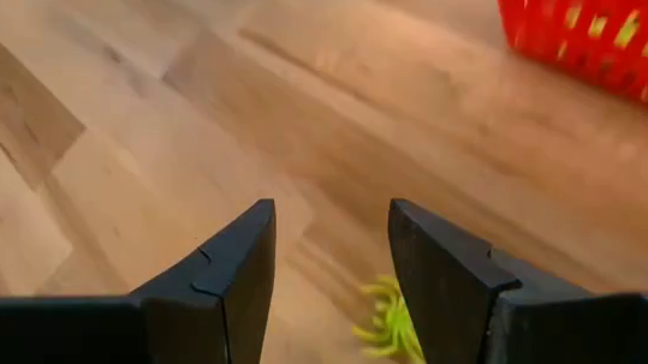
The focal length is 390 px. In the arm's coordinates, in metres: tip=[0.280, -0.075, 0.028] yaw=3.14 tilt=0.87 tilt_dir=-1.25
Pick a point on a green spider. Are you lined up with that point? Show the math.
Green spider: at (396, 339)
Going straight down, the gripper lands at: (368, 243)
Error right in the image ≈ 0.007 m
Error up in the image ≈ -0.032 m
Image right, in the arm's axes = (cos(yaw), sin(yaw)) = (cos(3.14), sin(3.14)) = (-1.000, 0.002)
Image up, in the arm's axes = (-sin(yaw), cos(yaw)) = (-0.002, -1.000)
Move = error right * image right + error up * image up = 0.007 * (-1.000, 0.002) + (-0.032) * (-0.002, -1.000) = (-0.007, 0.032) m
New position = tip + move = (0.280, -0.075) + (-0.007, 0.032) = (0.273, -0.043) m
Length of the move = sqrt((-0.007)^2 + 0.032^2) = 0.033 m
Lined up (within 0.02 m)? 0.033 >= 0.02, so no
